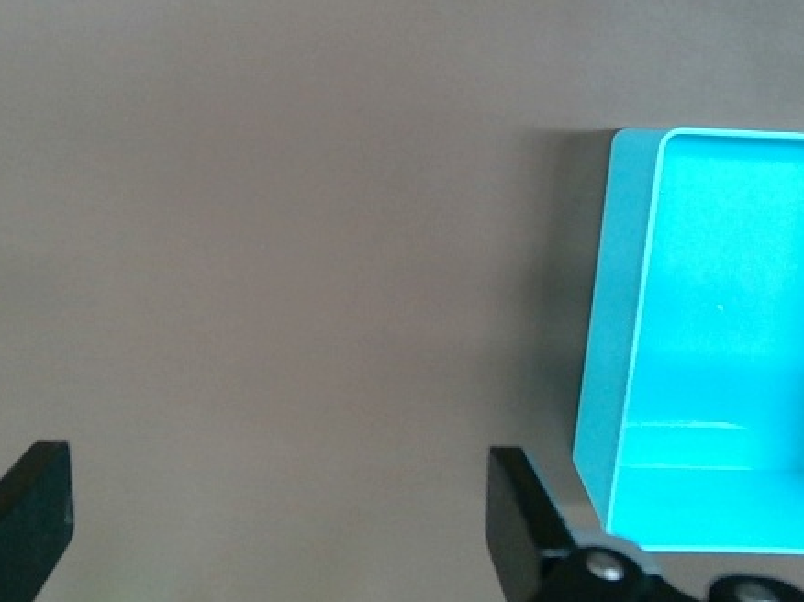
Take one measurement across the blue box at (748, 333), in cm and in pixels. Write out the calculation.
Physical size ≈ 32.5 cm
Endpoints: (743, 552), (754, 133)
Size in the image = √((754 - 743)² + (552 - 133)²) = 419 px
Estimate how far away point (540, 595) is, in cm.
10.1
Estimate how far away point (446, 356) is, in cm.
60.6
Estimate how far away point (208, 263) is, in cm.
58.4
